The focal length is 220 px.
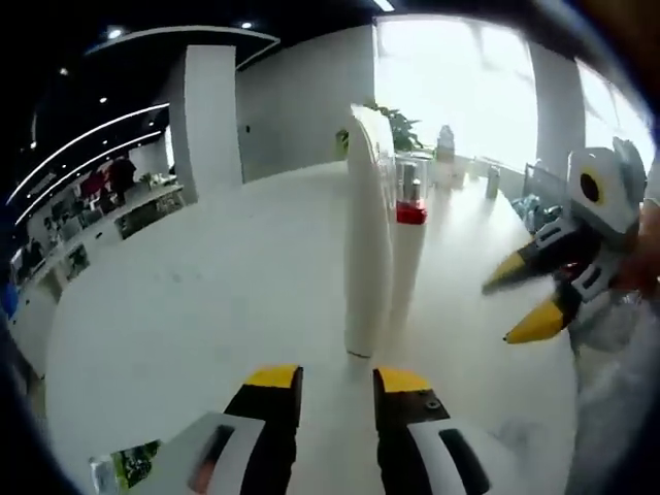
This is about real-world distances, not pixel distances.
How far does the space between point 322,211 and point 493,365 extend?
470mm

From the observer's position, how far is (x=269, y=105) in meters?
2.178

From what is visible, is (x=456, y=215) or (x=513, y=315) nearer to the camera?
(x=513, y=315)

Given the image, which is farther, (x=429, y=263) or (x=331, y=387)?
(x=429, y=263)

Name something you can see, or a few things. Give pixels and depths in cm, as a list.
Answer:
- broad round white table (186, 309): 24.3 cm
- thick white pillar (209, 119): 164.8 cm

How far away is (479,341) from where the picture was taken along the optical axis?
0.193m

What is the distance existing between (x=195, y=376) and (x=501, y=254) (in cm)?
51.4

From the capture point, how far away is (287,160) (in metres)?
2.518

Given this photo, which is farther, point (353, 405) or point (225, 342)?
point (225, 342)

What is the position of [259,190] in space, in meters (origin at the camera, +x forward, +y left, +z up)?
(0.780, 0.315, 0.304)

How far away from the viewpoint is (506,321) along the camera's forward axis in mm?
209

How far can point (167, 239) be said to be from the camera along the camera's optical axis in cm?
45.3

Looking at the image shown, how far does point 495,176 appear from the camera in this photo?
0.682 meters

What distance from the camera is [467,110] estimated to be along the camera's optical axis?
1.405 m

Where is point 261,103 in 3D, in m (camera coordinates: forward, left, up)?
(2.200, 1.060, 2.227)

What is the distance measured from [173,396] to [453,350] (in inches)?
11.35

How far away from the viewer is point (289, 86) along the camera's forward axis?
192.8cm

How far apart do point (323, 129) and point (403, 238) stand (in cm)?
249.8
